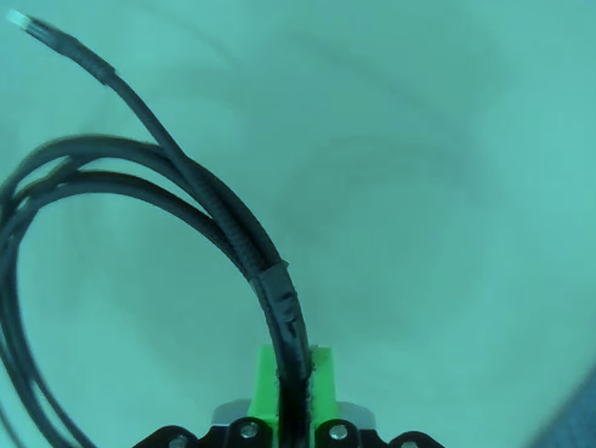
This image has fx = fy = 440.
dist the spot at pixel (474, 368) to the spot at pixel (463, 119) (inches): 6.6
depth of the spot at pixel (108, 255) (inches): 10.5
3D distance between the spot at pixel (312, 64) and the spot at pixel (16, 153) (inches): 7.7
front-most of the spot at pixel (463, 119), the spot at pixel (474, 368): spot at pixel (463, 119)
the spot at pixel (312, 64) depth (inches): 8.4
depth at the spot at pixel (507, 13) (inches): 7.5
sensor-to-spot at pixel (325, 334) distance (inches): 10.7
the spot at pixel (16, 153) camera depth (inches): 9.7
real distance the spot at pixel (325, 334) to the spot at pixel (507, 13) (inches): 8.5
